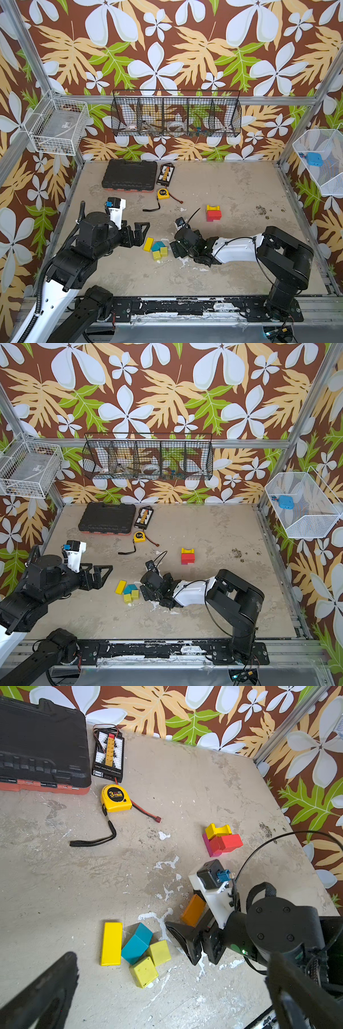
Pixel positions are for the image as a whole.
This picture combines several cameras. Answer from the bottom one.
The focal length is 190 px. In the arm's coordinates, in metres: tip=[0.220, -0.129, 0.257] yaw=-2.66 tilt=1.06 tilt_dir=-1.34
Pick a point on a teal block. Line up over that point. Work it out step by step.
Teal block: at (136, 944)
Where the gripper would land: (102, 975)
Error right in the picture ~ 0.044 m
Error up in the picture ~ 0.040 m
Picture right, in the arm's axes = (cos(yaw), sin(yaw)) = (cos(-2.66), sin(-2.66)) = (-0.886, -0.463)
Picture up, in the arm's axes = (-sin(yaw), cos(yaw)) = (0.463, -0.886)
Move = error right * picture right + error up * picture up = 0.044 * (-0.886, -0.463) + 0.040 * (0.463, -0.886) = (-0.020, -0.056) m
Goal = tip + move = (0.220, -0.129) + (-0.020, -0.056) = (0.200, -0.185) m
Length of the move = sqrt((-0.020)**2 + (-0.056)**2) = 0.059 m
Lined up before moving (within 0.02 m)? 0.059 >= 0.02, so no
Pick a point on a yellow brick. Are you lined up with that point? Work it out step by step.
Yellow brick: at (111, 942)
Where the gripper would land: (102, 975)
Error right in the picture ~ 0.005 m
Error up in the picture ~ 0.042 m
Picture right, in the arm's axes = (cos(yaw), sin(yaw)) = (cos(-2.66), sin(-2.66)) = (-0.886, -0.463)
Picture up, in the arm's axes = (-sin(yaw), cos(yaw)) = (0.463, -0.886)
Move = error right * picture right + error up * picture up = 0.005 * (-0.886, -0.463) + 0.042 * (0.463, -0.886) = (0.015, -0.040) m
Goal = tip + move = (0.220, -0.129) + (0.015, -0.040) = (0.235, -0.169) m
Length of the move = sqrt(0.015**2 + (-0.040)**2) = 0.043 m
Lined up (within 0.02 m)? 0.043 >= 0.02, so no
